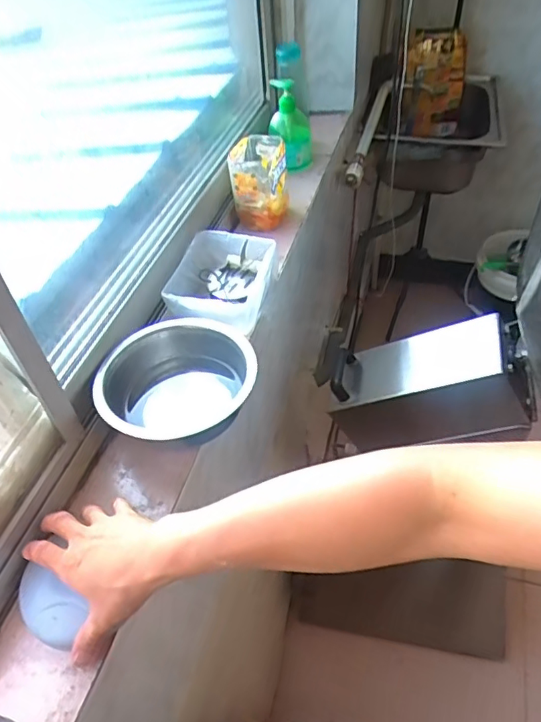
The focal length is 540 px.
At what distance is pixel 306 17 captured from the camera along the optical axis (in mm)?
1232

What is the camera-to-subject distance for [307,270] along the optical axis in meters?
1.147

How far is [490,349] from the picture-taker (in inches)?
34.66

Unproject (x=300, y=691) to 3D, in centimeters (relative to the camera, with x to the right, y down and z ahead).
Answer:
(7.0, 76.1, 123.3)

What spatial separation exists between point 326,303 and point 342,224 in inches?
7.40

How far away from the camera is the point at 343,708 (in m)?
1.223

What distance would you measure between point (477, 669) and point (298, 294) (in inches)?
37.55

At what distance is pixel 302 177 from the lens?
1034 mm

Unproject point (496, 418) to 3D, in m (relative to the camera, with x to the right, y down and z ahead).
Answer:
(0.359, 0.092, 0.849)

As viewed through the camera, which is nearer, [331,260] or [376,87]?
[331,260]

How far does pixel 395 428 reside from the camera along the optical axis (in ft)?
3.032

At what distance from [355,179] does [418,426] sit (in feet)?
1.932

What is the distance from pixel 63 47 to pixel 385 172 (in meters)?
1.048

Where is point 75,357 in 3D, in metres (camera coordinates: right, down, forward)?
(-0.230, -0.004, 0.631)

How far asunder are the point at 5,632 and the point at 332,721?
3.201ft

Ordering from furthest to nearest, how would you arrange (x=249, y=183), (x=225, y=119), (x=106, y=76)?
(x=106, y=76)
(x=225, y=119)
(x=249, y=183)

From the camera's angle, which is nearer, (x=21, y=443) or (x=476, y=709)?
(x=21, y=443)

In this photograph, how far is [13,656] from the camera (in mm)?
494

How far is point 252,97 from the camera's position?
1.125m

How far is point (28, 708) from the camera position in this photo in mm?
463

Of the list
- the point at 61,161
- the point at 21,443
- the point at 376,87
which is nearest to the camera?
the point at 21,443

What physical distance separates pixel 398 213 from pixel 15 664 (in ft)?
4.719

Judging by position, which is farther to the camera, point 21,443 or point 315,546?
point 21,443
